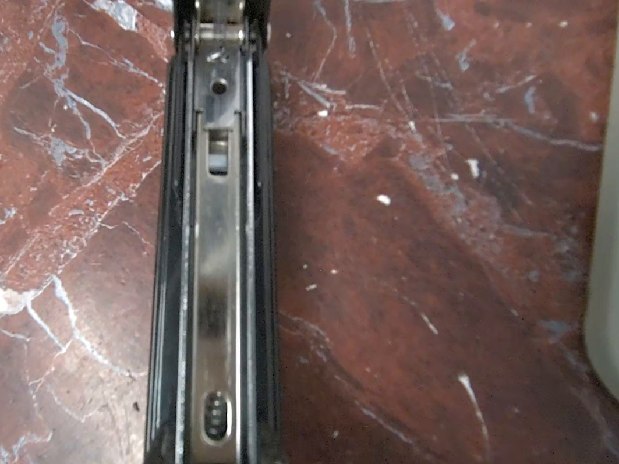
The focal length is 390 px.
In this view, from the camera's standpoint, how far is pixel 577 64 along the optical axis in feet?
0.440

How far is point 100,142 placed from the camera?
12.1 cm

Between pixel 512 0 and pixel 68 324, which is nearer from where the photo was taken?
pixel 68 324

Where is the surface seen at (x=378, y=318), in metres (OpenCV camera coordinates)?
(0.017, 0.022, 0.118)

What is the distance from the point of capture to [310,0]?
0.133 meters

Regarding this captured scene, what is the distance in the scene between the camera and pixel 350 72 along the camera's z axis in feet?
0.426

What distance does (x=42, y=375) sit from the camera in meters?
0.108

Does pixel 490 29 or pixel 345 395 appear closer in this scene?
pixel 345 395

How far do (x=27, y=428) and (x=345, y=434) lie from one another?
0.094 meters

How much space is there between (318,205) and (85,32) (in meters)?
0.103

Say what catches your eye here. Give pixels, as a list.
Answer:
- long thin black stapler (218, 238)

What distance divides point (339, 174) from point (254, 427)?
7.2cm

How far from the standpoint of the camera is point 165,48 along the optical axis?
0.128m

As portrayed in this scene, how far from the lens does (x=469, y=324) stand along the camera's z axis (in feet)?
0.394

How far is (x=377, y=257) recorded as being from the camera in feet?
0.397

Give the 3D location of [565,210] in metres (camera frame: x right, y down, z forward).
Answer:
(0.066, -0.006, 0.127)

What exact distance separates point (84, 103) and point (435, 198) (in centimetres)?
11.7
